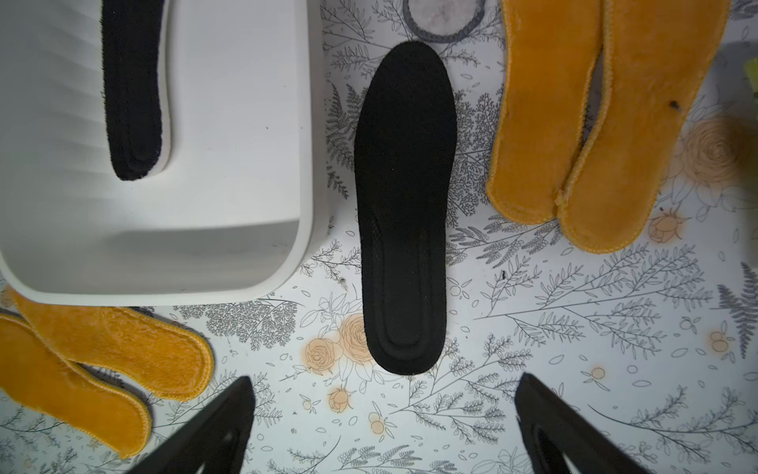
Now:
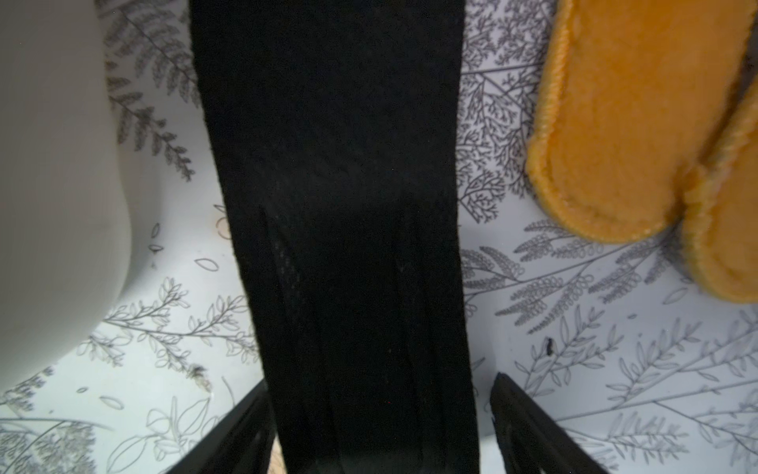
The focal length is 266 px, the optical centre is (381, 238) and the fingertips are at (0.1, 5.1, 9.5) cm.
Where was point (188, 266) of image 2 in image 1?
[342, 233]
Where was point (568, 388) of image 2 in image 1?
[514, 297]
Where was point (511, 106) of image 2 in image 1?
[480, 166]
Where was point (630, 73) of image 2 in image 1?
[525, 154]
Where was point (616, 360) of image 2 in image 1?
[539, 283]
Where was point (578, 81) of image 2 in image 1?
[504, 157]
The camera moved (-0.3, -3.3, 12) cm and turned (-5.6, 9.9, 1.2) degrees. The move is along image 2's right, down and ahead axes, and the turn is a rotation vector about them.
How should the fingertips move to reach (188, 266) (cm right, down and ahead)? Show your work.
Match in image 1: (342, 233)
Lens distortion: small
Without the rotation = (342, 233) rotated by (5.6, -9.9, -1.2) degrees = (292, 207)
Disparity in x = 292 - 188 = 104 px
Pixels from centre = 292 - 381 = -89 px
Depth = (focal length * move right - pixels from centre * move ahead) / disparity = (266 * (-0.3) - (-89) * 12) / 104 = (-79.8 - (-1068)) / 104 = 988.2 / 104 = 9.5 cm
Right of the camera = (x - centre x) * depth / focal length = (188 - 381) * 9.5 / 266 = -6.9 cm
Down from the camera = (y - centre y) * depth / focal length = (266 - 238) * 9.5 / 266 = 1.0 cm
Offset = (right, down, depth) - fingertips = (-6.9, 1.0, 9.5) - (0.1, 5.1, 9.5) = (-7.0, -4.1, 0.0) cm
Between the fingers? no
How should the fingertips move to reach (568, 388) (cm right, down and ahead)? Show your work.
Match in image 1: (514, 297)
Lens distortion: small
Without the rotation = (514, 297) rotated by (5.6, -9.9, -1.2) degrees = (460, 265)
Disparity in y = 265 - 388 = -123 px
Pixels from centre = 265 - 238 = 27 px
Depth = (focal length * move down - pixels from centre * move ahead) / disparity = (266 * (-3.3) - 27 * 12) / (-123) = (-877.8 - 324) / (-123) = -1201.8 / (-123) = 9.8 cm
Right of the camera: about 6.9 cm
Down from the camera: about 5.1 cm
Offset = (right, down, depth) - fingertips = (6.9, 5.1, 9.8) - (0.1, 5.1, 9.5) = (6.8, 0.0, 0.3) cm
Between the fingers? no
